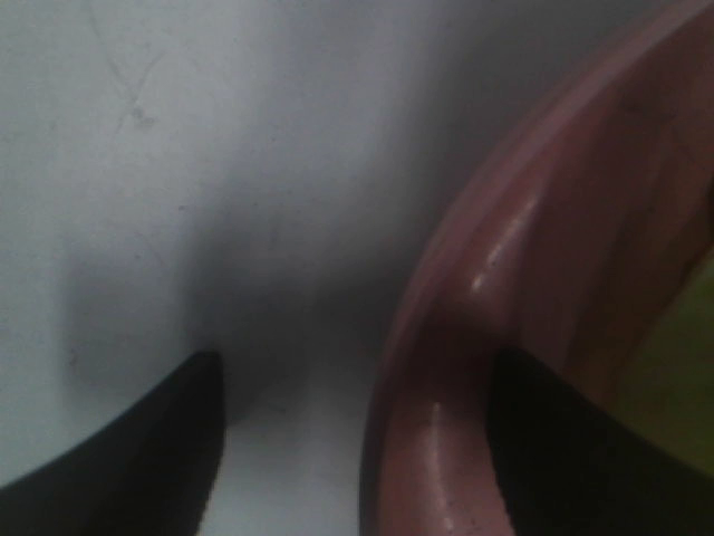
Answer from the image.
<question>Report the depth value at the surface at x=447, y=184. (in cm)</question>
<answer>That's 11.6 cm.</answer>
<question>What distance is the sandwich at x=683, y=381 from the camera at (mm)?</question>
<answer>106 mm or so.</answer>
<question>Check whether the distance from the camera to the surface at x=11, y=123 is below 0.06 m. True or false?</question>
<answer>false</answer>
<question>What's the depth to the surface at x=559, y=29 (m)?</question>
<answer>Looks like 0.109 m.</answer>
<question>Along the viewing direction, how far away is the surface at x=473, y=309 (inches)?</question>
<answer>The depth is 4.3 in.</answer>
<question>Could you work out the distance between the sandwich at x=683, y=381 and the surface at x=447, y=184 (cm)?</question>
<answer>Close to 5.8 cm.</answer>
